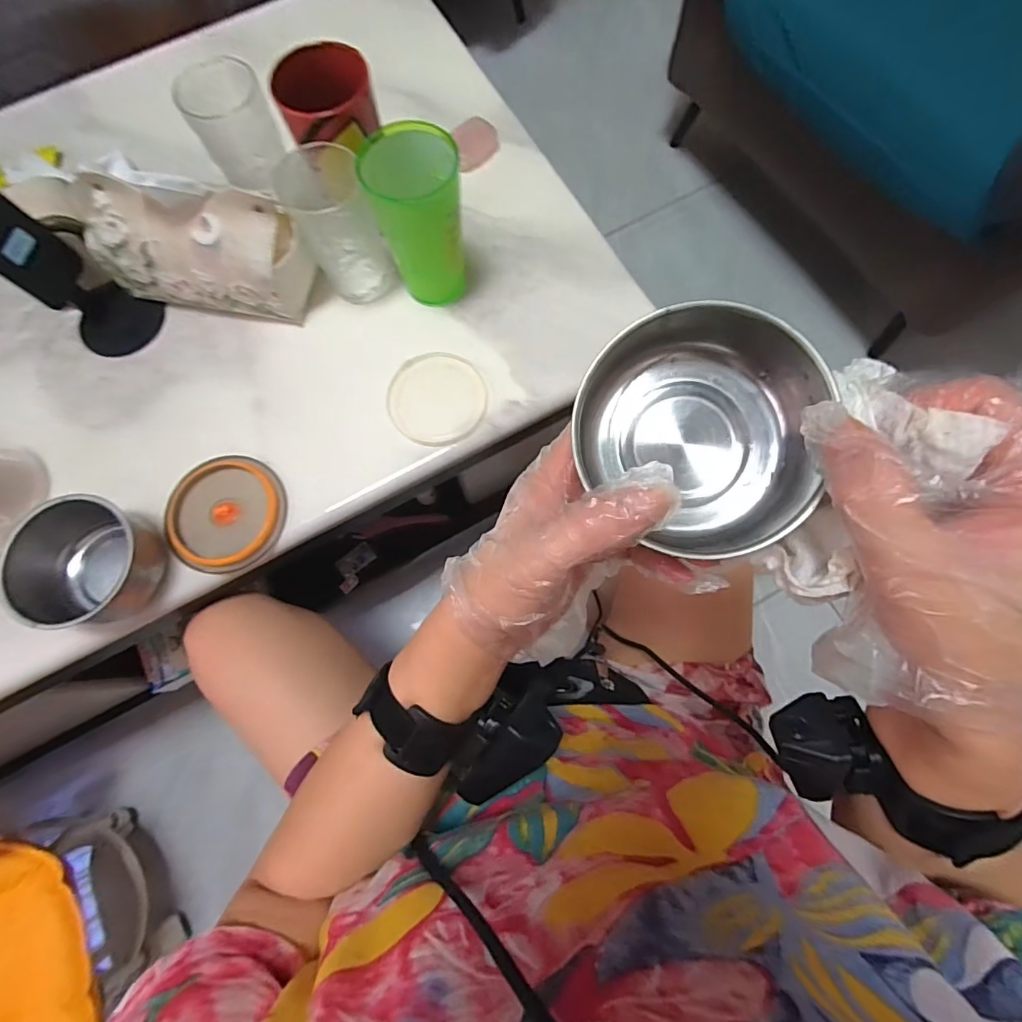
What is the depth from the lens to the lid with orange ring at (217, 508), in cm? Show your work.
Edge pixels: (164, 513), (286, 513)
Actual span across the line of sight: about 11.6 cm
Span in the image = 286 - 164 = 122 px
Focal length: about 510 px
Distance = focal length * actual span / span in the image = 510 * 11.6 / 122 = 48.5 cm
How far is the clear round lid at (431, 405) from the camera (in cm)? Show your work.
Edge pixels: (386, 399), (488, 399)
Actual span across the line of sight: about 10.3 cm
Span in the image = 488 - 386 = 102 px
Distance = focal length * actual span / span in the image = 510 * 10.3 / 102 = 51.5 cm
